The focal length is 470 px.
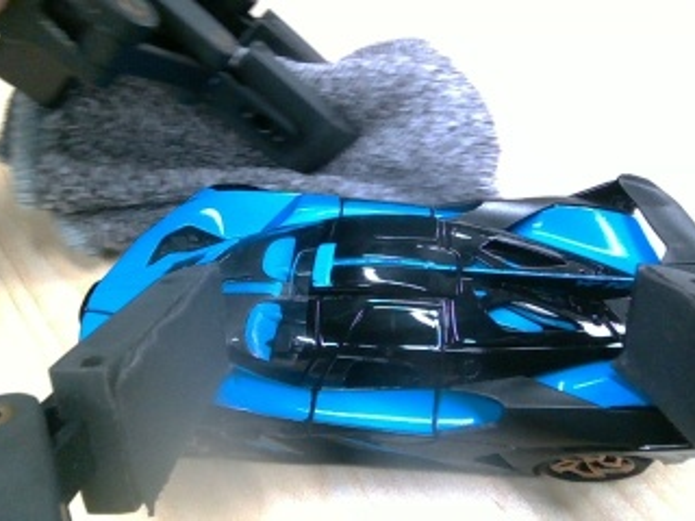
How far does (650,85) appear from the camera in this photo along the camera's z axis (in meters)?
0.202

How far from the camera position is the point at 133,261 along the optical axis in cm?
12.5

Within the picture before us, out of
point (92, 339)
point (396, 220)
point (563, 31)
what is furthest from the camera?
point (563, 31)

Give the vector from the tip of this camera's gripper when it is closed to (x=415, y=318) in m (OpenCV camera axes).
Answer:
(-0.003, 0.005, -0.017)

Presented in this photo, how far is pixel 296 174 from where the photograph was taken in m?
0.140

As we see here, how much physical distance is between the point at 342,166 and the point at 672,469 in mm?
113

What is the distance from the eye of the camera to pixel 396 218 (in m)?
0.118

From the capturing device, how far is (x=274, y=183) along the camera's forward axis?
139 millimetres

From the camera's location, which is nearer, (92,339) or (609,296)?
(92,339)

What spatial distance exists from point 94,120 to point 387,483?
0.118 metres

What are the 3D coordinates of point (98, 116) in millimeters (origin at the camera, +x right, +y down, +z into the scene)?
(-65, -38, 129)

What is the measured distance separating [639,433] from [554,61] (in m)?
0.193

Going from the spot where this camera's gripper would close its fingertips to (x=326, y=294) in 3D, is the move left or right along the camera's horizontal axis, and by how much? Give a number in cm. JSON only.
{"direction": "left", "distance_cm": 2.1}

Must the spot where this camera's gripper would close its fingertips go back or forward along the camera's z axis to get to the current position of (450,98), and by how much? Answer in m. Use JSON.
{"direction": "forward", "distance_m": 0.019}

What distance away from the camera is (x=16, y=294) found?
14.5cm

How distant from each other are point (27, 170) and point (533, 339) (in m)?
0.137

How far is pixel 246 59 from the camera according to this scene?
0.119 m

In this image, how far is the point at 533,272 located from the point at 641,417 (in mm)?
34

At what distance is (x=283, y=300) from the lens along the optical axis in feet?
0.346

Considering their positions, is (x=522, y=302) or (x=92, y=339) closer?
(x=92, y=339)

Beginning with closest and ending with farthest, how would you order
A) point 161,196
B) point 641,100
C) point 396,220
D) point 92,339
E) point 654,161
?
point 92,339 → point 396,220 → point 161,196 → point 654,161 → point 641,100

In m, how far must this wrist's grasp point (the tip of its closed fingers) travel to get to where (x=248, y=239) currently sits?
0.045

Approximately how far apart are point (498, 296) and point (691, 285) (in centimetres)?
3.5

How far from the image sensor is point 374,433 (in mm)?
92

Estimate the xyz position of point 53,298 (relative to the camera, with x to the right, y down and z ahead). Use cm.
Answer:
(-8.5, 1.1, 14.3)

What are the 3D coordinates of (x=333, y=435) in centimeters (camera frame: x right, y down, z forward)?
(-0.3, 3.5, 9.4)

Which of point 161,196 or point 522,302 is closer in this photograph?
point 522,302
